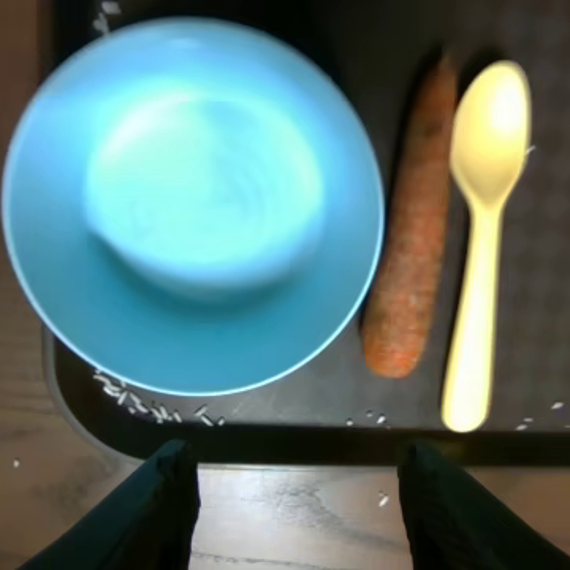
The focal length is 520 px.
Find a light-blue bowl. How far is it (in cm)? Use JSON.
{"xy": [195, 206], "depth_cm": 20.6}
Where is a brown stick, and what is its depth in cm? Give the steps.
Position in the image: (409, 222)
Edge pixels: (385, 375), (453, 62)
Span in pixels = √((453 − 385)² + (375 − 62)²) = 320 px
Actual span ≈ 12.5 cm
Depth = focal length × actual span ÷ span in pixels = 520 × 12.5 ÷ 320 = 20.3 cm
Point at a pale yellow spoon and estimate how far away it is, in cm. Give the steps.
Position in the image: (480, 238)
Edge pixels: (466, 430), (497, 63)
Span in pixels = √((497 − 466)² + (430 − 63)²) = 368 px
Actual span ≈ 15.8 cm
Depth = focal length × actual span ÷ span in pixels = 520 × 15.8 ÷ 368 = 22.3 cm
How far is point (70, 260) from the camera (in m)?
0.18
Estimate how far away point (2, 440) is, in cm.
22.3
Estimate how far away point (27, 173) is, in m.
0.16
